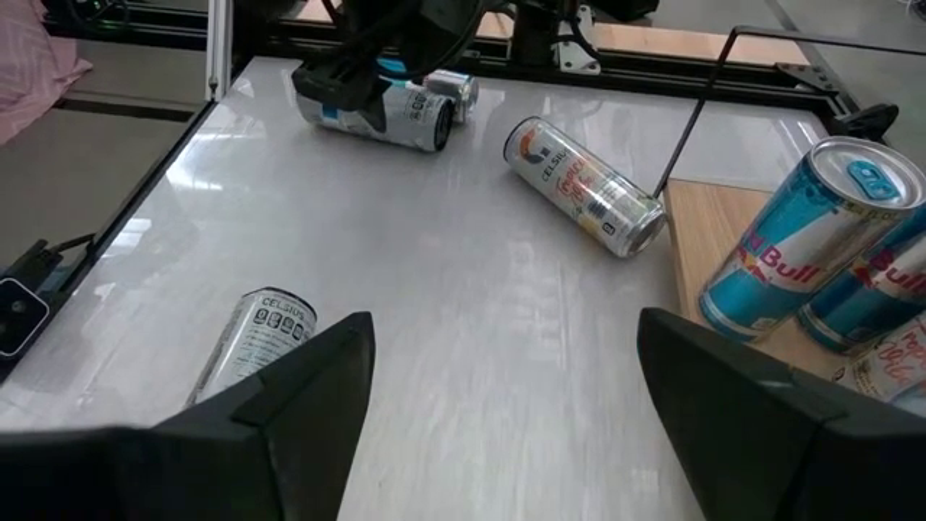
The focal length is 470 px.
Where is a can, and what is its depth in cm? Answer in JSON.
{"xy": [275, 319], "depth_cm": 30.2}
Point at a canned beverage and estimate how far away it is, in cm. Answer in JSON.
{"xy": [618, 214], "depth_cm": 38.6}
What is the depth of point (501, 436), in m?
0.31
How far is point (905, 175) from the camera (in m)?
0.23
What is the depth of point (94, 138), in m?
1.74
